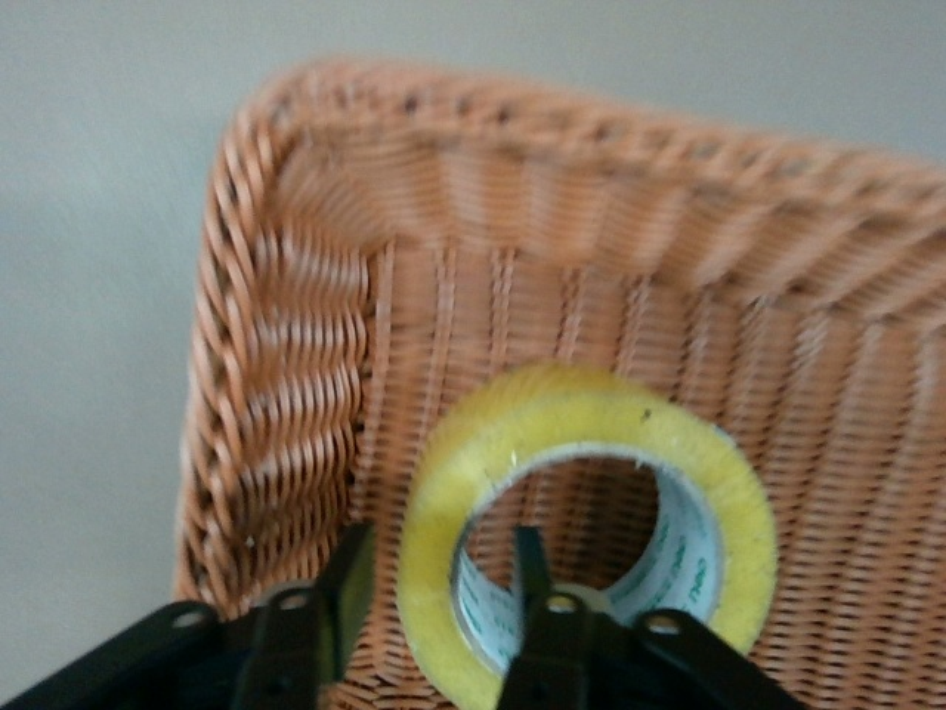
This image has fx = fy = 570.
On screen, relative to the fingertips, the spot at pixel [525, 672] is lower.
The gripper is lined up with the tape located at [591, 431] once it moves 1.6 inches right and 1.7 inches up.
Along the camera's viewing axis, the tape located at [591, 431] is 6.1 inches out.
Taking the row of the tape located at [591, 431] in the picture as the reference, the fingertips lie below it.
